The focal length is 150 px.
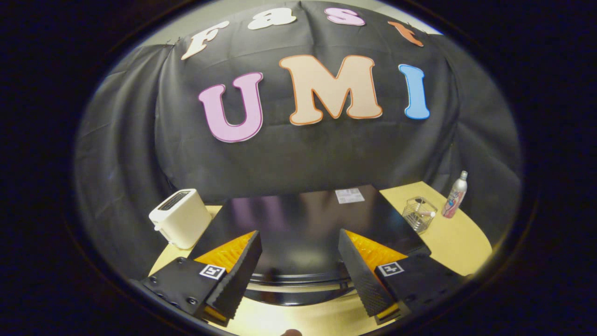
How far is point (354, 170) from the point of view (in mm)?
584

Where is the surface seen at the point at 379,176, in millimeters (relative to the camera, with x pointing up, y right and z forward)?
(-13, 330, 595)

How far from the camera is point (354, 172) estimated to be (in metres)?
0.590

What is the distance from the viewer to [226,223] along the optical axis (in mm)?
232

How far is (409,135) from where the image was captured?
1.675 feet

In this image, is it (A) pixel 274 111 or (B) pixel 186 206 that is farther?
(A) pixel 274 111

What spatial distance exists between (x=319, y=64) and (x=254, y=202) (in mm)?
527

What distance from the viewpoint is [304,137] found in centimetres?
53.0

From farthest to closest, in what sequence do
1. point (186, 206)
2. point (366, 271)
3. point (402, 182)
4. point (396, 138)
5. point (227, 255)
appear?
point (402, 182)
point (396, 138)
point (186, 206)
point (227, 255)
point (366, 271)

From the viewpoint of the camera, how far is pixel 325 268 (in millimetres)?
139

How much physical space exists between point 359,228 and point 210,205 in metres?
0.754

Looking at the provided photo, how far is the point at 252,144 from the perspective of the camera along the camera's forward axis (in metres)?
0.549

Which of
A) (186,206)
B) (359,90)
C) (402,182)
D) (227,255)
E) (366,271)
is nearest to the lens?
(366,271)

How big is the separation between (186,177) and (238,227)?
62.7 cm

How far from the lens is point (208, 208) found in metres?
0.624

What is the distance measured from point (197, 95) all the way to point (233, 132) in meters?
0.285

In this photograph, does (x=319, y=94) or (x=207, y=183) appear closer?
(x=319, y=94)

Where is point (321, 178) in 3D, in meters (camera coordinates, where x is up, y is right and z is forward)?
(-0.023, 0.078, 0.607)

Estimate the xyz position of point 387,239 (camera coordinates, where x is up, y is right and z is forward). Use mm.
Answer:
(-97, 110, 158)

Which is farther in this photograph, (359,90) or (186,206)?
(359,90)

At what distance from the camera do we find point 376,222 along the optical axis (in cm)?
19.6

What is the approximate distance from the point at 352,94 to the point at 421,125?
14.11 inches

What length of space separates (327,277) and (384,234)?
0.101 meters
